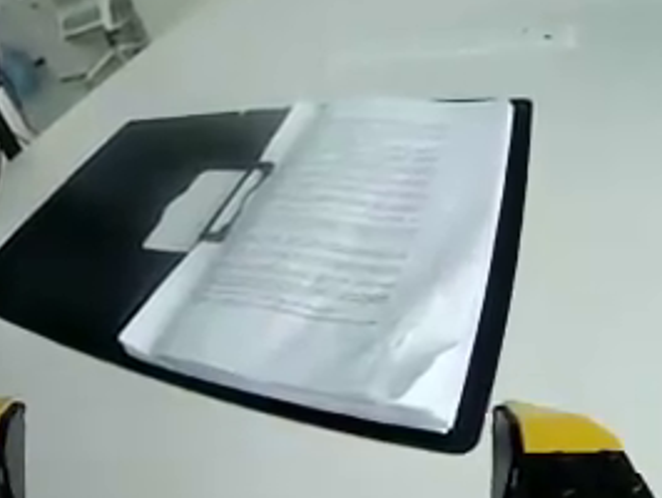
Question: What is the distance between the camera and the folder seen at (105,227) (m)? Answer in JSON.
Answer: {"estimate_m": 0.453}

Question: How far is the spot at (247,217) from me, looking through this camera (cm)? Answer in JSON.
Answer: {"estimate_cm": 39.3}

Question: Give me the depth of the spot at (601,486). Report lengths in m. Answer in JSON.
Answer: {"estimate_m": 0.094}

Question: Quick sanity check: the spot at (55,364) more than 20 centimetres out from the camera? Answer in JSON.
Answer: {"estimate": true}

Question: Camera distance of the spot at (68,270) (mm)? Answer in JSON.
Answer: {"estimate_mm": 418}

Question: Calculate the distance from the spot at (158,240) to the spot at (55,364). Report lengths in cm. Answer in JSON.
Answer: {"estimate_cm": 13.5}

